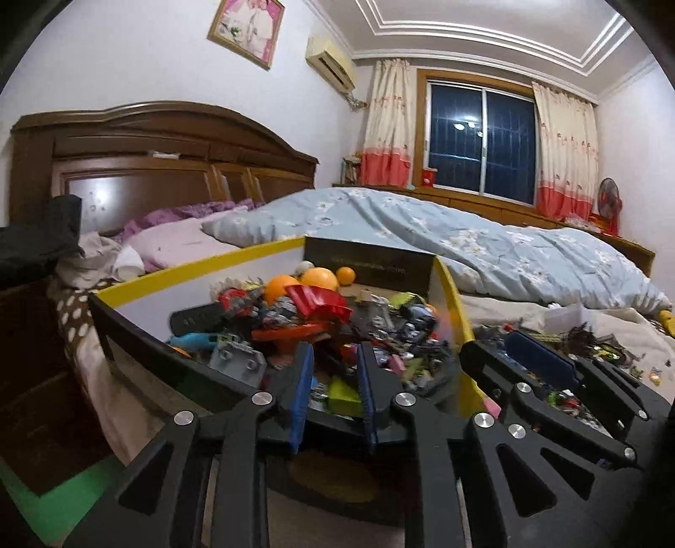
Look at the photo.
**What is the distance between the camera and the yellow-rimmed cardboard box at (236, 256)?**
39 centimetres.

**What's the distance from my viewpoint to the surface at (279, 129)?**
155 centimetres.

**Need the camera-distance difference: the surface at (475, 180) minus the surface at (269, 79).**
118 centimetres.

